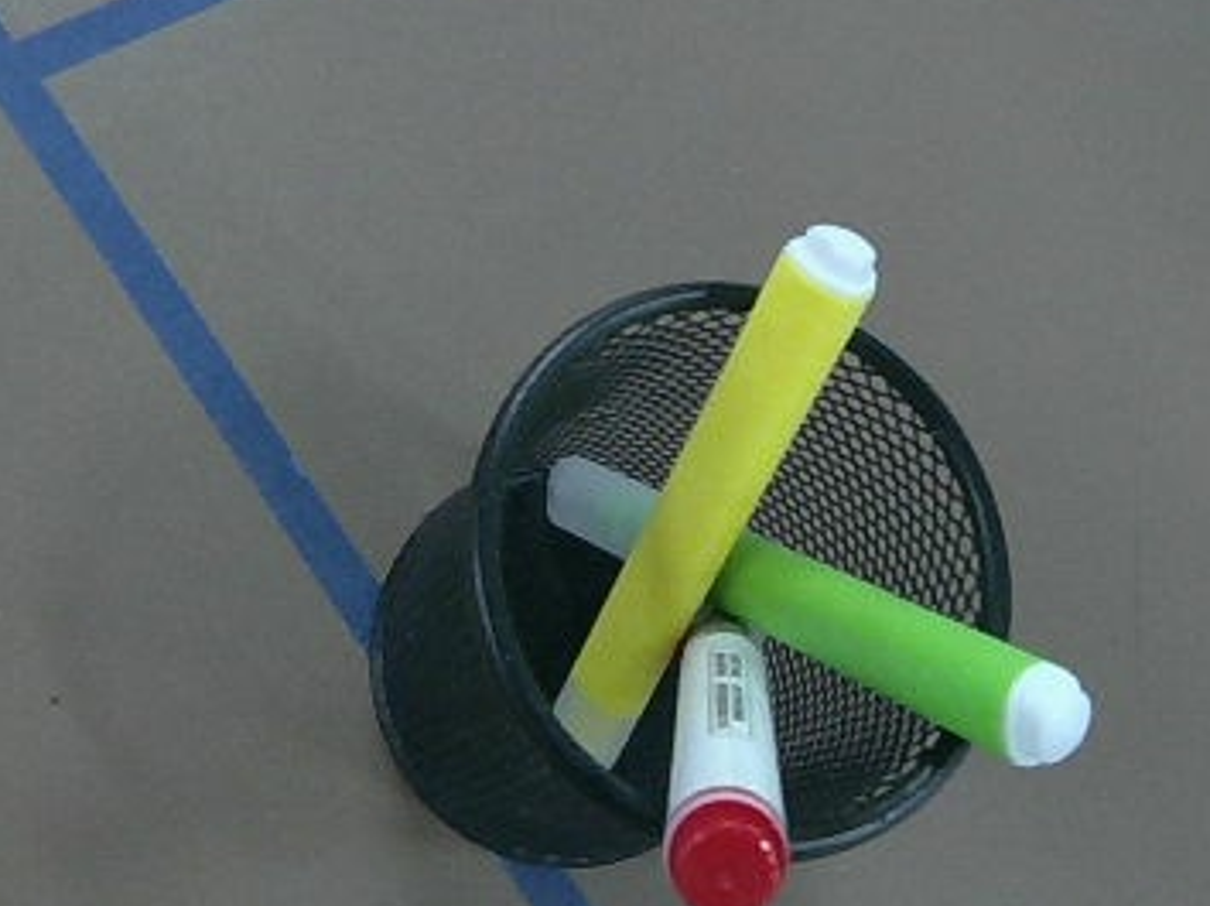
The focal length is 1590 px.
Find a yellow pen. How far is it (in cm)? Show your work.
Location: (822, 285)
Opposite edges: (671, 470), (754, 511)
Apparent size = sqrt((754 - 671)^2 + (511 - 470)^2) = 93 px
Actual size: about 1.5 cm
Distance = focal length * actual size / apparent size = 1590 * 1.5 / 93 = 25.6 cm
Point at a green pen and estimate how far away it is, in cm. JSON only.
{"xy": [1010, 702], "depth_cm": 22.8}
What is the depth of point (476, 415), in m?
0.338
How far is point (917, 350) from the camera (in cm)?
38.3
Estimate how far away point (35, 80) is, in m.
0.328
